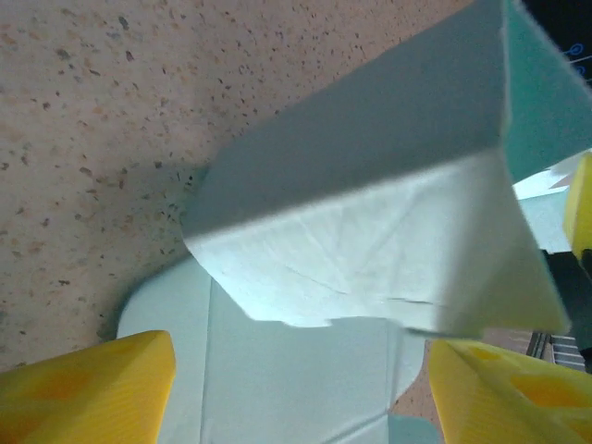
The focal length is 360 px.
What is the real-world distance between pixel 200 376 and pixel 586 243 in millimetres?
154

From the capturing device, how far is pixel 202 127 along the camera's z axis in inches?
5.99

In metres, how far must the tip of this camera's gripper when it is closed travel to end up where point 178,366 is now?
0.07

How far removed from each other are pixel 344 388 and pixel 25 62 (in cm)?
21.2

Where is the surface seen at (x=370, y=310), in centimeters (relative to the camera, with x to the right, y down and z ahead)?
(2.0, 2.3, 9.4)

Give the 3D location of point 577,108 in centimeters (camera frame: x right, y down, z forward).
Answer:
(5.0, -2.0, 6.3)

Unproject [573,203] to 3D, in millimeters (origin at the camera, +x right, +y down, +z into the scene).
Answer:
(105, -7, 135)

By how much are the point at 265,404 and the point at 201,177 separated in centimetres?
10.9

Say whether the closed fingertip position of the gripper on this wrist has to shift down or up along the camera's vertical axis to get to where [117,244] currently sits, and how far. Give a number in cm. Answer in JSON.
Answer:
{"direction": "up", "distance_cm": 2.6}

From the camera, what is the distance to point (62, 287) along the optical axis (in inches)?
4.37

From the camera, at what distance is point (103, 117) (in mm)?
123

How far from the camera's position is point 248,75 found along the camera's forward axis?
0.569ft

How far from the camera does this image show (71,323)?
0.11m

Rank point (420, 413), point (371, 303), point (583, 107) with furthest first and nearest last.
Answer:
1. point (420, 413)
2. point (371, 303)
3. point (583, 107)

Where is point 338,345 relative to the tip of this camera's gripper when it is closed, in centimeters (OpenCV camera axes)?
(2.3, 3.8, 11.7)

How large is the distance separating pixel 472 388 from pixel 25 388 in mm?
85

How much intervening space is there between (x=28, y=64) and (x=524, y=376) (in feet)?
0.50

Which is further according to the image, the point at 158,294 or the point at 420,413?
the point at 420,413

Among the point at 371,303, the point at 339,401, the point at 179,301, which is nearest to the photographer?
the point at 371,303

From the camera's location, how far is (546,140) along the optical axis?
0.07 m

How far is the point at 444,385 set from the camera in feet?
0.28

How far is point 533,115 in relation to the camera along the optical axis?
0.217 ft

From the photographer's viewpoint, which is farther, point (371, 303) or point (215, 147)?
point (215, 147)

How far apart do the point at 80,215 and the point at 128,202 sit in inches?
0.64

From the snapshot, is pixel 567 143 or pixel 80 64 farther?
pixel 80 64

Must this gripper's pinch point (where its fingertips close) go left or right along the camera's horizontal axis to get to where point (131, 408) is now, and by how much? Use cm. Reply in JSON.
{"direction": "left", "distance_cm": 3.5}

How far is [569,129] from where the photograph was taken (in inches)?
2.50
